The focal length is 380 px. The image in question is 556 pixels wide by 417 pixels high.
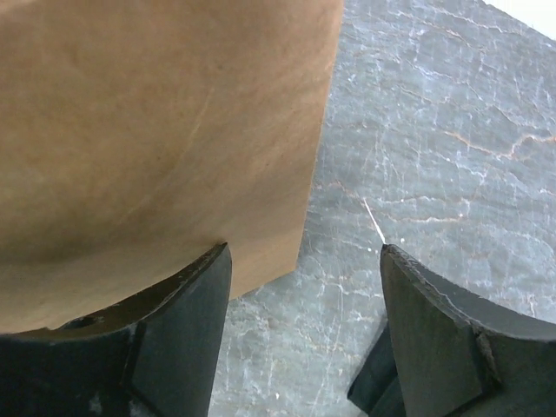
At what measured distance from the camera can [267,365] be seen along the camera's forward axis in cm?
32.2

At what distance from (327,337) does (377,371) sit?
51mm

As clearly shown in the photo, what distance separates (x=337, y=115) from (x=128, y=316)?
32.9cm

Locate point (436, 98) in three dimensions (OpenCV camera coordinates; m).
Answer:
(0.171, -0.118, 0.389)

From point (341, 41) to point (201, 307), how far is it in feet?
1.194

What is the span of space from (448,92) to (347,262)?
8.62 inches

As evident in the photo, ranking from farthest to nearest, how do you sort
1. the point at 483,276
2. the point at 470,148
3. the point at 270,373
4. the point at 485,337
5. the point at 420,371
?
the point at 470,148, the point at 483,276, the point at 270,373, the point at 420,371, the point at 485,337

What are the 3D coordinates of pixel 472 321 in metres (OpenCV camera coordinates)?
(0.038, 0.022, 0.070)

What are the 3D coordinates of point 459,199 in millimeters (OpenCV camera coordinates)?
(185, -9, 367)

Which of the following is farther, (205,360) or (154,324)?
(205,360)

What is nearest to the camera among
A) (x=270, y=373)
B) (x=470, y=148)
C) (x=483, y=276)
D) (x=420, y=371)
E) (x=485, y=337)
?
(x=485, y=337)

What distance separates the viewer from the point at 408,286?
10.4 centimetres

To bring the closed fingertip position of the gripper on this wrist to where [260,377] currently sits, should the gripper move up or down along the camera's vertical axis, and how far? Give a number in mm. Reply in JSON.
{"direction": "down", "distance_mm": 126}

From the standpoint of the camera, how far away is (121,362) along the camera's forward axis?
6.4 centimetres

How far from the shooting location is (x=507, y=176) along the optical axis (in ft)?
1.237

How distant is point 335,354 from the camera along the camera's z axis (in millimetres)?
327

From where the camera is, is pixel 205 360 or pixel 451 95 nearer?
pixel 205 360

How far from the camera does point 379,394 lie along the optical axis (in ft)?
1.025

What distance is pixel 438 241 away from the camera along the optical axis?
356 mm

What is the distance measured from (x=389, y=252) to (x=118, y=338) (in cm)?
9.4

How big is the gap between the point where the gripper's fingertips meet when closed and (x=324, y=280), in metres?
0.200

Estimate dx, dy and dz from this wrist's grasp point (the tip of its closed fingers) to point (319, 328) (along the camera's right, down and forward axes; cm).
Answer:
(2.6, 9.0, 18.2)

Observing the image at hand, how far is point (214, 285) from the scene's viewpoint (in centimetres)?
12.1

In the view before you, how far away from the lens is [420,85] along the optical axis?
1.283 feet

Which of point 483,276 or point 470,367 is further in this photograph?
point 483,276

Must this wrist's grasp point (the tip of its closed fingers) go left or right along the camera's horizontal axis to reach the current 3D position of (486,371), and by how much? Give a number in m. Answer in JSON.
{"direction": "right", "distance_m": 0.023}

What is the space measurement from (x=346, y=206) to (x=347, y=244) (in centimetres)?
3.7
